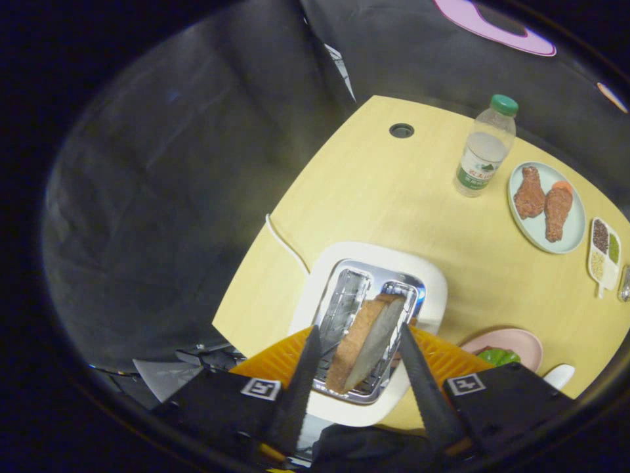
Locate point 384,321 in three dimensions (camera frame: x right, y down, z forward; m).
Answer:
(0.047, 0.070, 0.136)

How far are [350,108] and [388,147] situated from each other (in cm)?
38.7

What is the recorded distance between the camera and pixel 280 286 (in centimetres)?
41.1

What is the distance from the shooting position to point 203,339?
33.72 inches

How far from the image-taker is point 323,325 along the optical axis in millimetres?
179

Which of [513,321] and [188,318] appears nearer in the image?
[513,321]

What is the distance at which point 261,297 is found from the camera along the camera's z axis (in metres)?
0.419

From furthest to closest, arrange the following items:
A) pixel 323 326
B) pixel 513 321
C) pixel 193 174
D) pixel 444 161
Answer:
pixel 193 174
pixel 444 161
pixel 513 321
pixel 323 326

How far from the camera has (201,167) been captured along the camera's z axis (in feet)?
1.640

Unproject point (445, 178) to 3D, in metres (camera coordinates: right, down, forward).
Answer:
(0.243, -0.133, 0.343)

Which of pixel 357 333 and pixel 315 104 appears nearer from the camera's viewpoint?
pixel 357 333

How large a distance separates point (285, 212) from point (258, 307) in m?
0.237

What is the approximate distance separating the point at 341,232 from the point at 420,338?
298 mm

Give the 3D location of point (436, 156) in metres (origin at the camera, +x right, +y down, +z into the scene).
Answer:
(0.240, -0.196, 0.367)

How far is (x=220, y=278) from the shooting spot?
0.759 m

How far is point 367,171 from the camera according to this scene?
0.419 m

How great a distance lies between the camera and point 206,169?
513 millimetres

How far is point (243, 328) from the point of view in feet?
1.359

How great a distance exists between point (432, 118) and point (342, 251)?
1.619 feet

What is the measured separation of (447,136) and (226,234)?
2.329 ft

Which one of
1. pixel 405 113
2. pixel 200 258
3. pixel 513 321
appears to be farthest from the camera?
pixel 200 258

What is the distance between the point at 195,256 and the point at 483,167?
2.555ft

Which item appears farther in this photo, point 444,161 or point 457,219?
point 444,161
